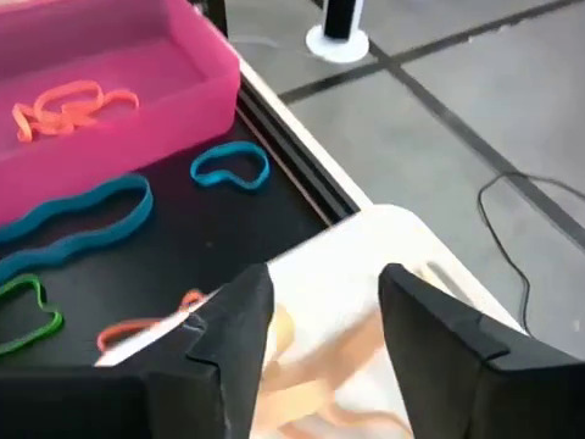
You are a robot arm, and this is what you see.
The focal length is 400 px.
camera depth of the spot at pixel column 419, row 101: 1.700 m
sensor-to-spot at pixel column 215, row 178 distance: 0.336 m
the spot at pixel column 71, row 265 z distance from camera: 0.290 m
